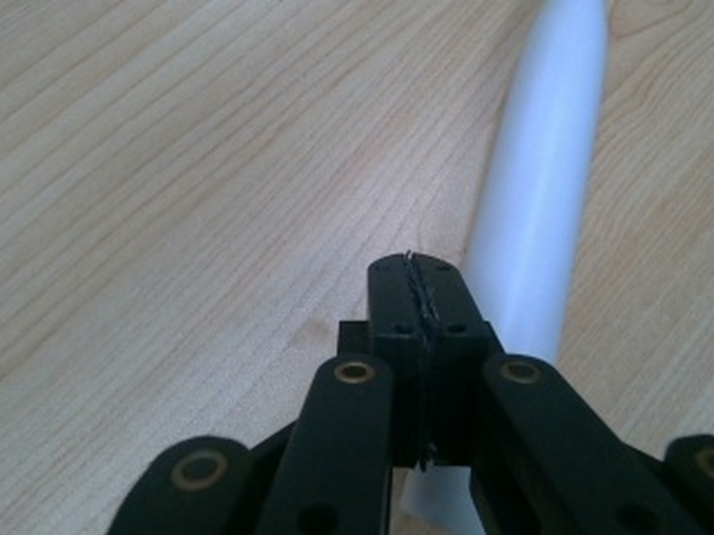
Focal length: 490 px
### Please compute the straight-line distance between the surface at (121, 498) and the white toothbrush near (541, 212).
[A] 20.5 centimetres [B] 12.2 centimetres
B

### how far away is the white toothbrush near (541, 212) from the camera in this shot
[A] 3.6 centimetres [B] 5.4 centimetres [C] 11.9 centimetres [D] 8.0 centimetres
C

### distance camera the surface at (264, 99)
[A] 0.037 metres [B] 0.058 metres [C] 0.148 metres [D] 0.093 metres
C

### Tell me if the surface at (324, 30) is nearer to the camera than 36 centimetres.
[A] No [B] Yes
B

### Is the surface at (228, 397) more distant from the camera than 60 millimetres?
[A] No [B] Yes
B

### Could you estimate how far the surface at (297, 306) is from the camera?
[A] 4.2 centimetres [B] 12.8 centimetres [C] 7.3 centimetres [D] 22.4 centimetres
B

